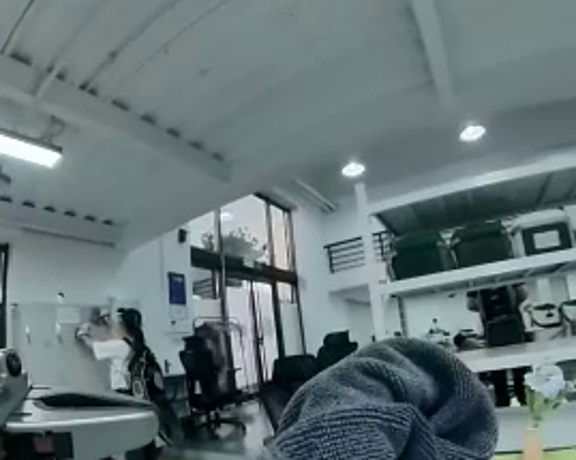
How much is the distance from the point at (195, 281) to the point at (176, 403)?
A) 279 centimeters B) 199 centimeters
Answer: B
Range to the point at (373, 80)?
A) 368 centimeters B) 223 centimeters
Answer: B
Which is the closer of the two, the point at (48, 317) or the point at (459, 118)?
A) the point at (459, 118) B) the point at (48, 317)
Answer: A
Where along the depth axis is the point at (61, 180), counting from the camera?
A) 295 centimeters B) 176 centimeters
Answer: A
Which is at a greater distance from the camera, the point at (549, 86) or the point at (195, 281)?
A) the point at (549, 86) B) the point at (195, 281)
Answer: B
